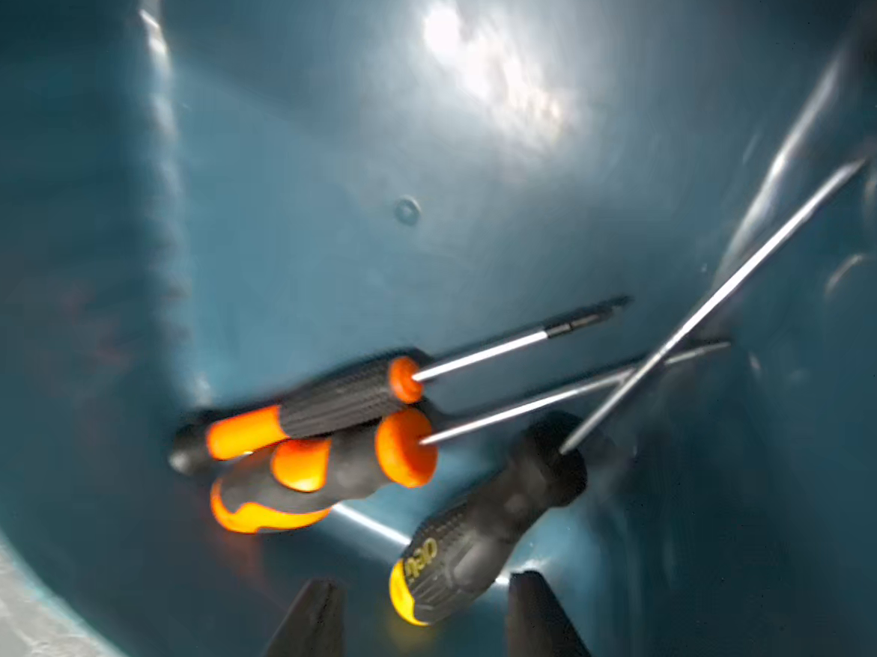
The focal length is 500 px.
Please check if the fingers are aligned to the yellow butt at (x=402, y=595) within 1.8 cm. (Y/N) N
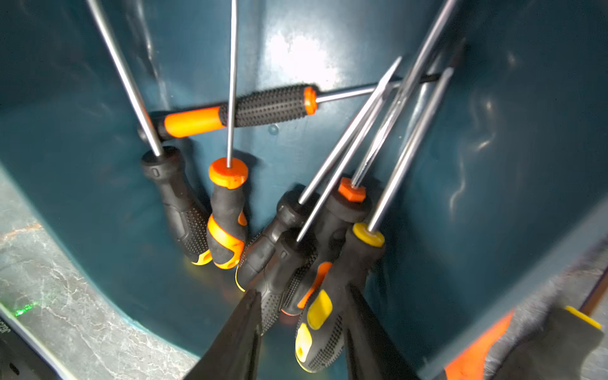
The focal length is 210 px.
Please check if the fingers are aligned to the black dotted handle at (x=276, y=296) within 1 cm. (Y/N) N
